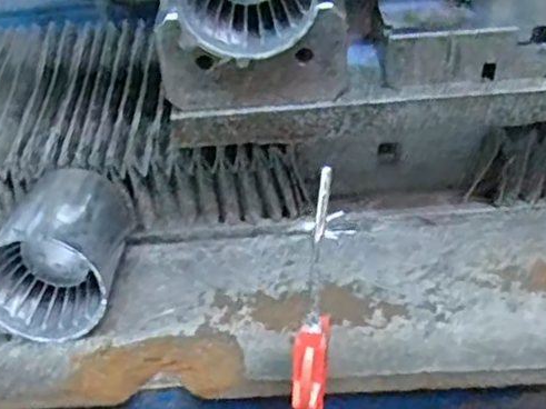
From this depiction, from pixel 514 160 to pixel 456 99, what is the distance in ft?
0.391

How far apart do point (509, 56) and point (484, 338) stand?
19.9cm

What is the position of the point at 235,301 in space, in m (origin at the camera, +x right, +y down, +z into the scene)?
(-0.029, 0.075, 0.560)

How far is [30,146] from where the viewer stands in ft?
2.004

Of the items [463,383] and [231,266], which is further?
[231,266]

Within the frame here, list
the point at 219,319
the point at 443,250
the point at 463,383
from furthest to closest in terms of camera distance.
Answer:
the point at 443,250, the point at 219,319, the point at 463,383

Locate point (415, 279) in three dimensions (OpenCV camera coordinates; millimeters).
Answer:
(111, 59, 571)

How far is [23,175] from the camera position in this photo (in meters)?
0.595

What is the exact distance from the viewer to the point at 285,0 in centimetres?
50.2

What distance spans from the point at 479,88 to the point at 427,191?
0.149 meters

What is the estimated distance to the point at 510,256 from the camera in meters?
0.585

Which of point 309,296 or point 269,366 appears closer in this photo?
point 269,366

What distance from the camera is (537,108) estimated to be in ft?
1.746

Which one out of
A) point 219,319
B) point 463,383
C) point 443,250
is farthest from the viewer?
point 443,250

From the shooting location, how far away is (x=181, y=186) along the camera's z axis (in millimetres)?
617

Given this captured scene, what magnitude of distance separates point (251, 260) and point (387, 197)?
14.2 centimetres

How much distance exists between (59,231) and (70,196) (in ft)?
0.150

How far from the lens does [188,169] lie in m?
0.603

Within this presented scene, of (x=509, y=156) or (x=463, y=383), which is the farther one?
(x=509, y=156)

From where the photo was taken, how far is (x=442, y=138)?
60.6cm

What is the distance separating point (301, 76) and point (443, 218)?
0.672ft

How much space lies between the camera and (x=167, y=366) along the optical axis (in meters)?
0.517

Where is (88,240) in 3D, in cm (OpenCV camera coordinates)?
(-13.2, 2.6, 51.7)
